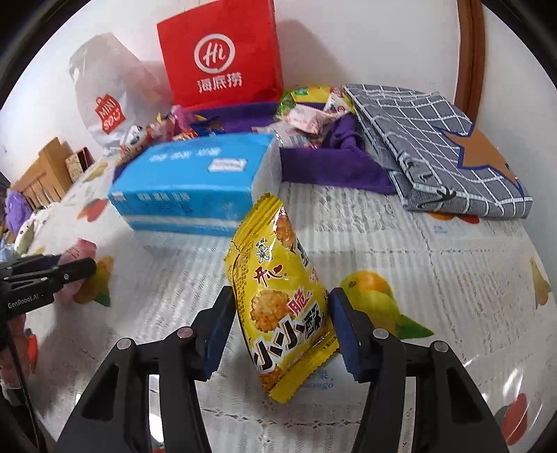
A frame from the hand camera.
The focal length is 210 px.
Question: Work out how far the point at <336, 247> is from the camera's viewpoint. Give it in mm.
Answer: 162 millimetres

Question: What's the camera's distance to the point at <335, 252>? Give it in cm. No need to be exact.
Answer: 16 centimetres

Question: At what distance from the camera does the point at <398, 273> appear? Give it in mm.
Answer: 142 millimetres

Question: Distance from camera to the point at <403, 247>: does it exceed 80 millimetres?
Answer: Yes

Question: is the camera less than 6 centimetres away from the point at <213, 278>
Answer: No

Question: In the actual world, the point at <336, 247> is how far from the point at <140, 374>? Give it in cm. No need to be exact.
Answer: 15 centimetres

